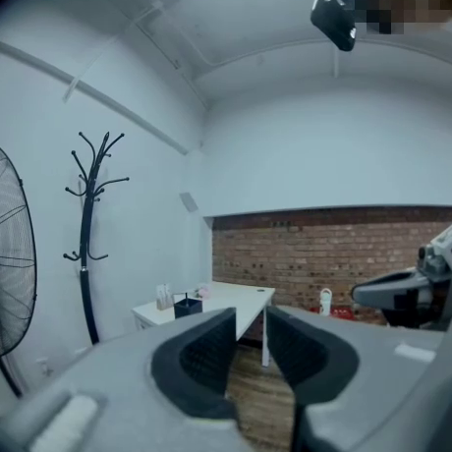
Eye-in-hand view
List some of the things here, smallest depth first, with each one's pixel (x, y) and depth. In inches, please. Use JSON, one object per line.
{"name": "black pen holder", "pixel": [186, 307], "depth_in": 20.3}
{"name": "white bottle", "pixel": [326, 294], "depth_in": 40.2}

